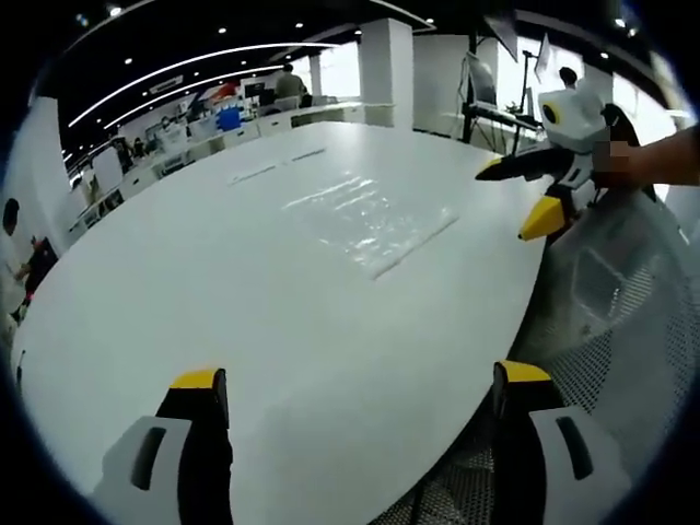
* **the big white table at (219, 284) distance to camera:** 0.225 meters
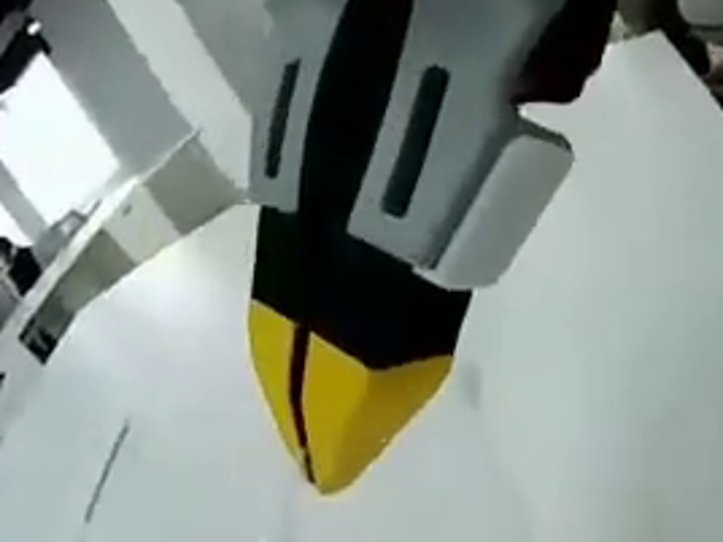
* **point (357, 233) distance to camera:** 0.109 meters
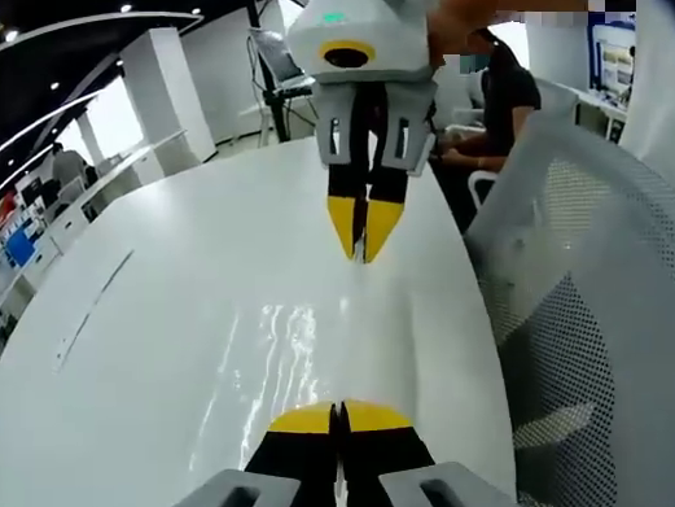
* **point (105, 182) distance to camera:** 1.942 meters
